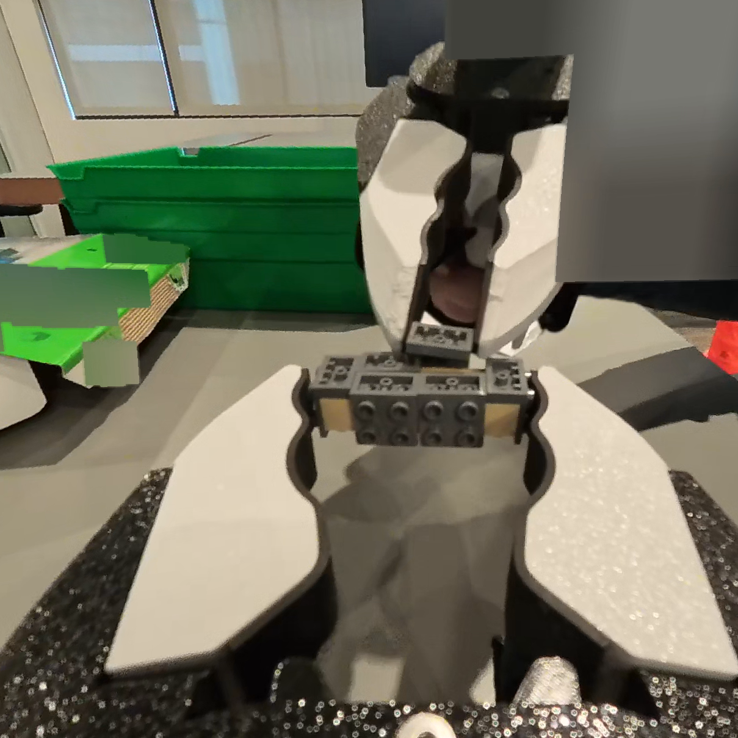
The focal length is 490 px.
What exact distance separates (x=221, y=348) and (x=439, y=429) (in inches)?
13.33

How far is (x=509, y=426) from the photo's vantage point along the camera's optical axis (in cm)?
11.5

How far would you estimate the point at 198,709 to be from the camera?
0.190 feet

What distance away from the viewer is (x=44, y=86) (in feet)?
12.340

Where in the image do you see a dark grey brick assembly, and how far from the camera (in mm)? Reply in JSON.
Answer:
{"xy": [418, 405], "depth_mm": 115}

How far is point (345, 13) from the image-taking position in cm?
349.3

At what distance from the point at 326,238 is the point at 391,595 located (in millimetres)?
324

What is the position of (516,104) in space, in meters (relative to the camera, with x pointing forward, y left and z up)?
(0.171, -0.052, 0.089)

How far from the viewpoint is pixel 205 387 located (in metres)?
0.365

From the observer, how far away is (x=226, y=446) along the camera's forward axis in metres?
0.098

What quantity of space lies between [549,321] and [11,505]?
0.904ft

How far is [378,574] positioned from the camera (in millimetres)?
206

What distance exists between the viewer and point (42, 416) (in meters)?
0.343

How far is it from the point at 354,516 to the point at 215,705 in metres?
0.179

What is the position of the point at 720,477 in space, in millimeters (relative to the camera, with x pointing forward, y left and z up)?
(243, -191, -59)
